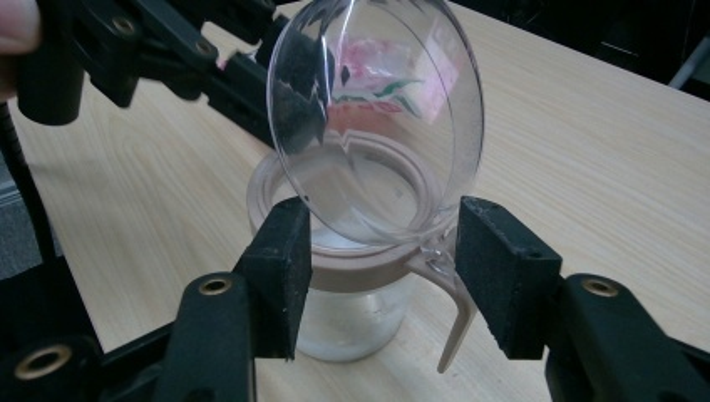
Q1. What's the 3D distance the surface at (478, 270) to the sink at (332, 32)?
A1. I don't see any sink in this image.

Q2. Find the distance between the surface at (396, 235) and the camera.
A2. 0.126 metres, roughly.

